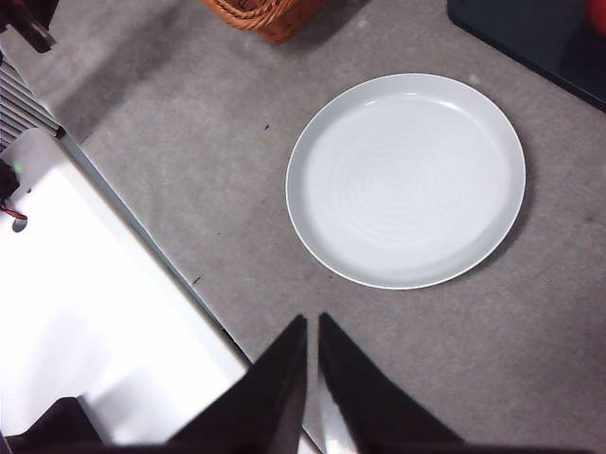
Could you estimate how far the white board at (105, 313) is from the camera? Use a full sentence. Answer: Looking through the camera, the white board at (105, 313) is about 39 cm away.
I need the actual distance from pixel (17, 203) to the white board at (105, 313), not the on-screen one. Use a full sentence. Answer: Pixel (17, 203) and the white board at (105, 313) are 18 cm apart.
What's the range from the camera to the plate at (322, 132)? Use a full sentence. Answer: Looking through the camera, the plate at (322, 132) is about 38 cm away.
which of pixel (101, 85) and the tray at (540, 39) does the camera see from farther away
Use a full sentence. Answer: For pixel (101, 85) versus the tray at (540, 39), the deeper object is pixel (101, 85).
